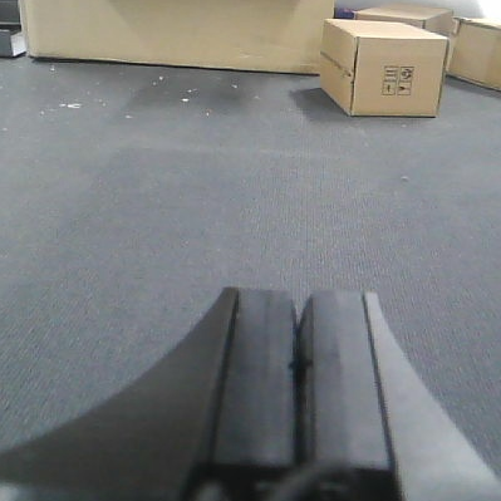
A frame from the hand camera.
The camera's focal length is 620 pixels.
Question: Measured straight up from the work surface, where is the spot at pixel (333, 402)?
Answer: Its height is 14 centimeters.

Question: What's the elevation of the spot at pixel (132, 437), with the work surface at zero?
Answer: Its height is 15 centimeters.

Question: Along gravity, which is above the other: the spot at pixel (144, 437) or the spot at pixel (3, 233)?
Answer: It's the spot at pixel (144, 437).

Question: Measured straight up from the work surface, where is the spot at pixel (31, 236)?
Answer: Its height is 0 centimeters.

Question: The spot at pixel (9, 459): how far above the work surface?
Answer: It's 15 centimeters up.

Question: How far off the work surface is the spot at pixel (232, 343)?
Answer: It's 14 centimeters up.

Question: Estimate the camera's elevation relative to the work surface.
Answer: The camera is at 20 centimeters.

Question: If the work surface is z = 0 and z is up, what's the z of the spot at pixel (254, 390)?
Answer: It's 14 centimeters up.

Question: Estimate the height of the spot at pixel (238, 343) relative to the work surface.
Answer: Its height is 14 centimeters.

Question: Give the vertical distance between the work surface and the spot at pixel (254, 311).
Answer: It's 14 centimeters up.

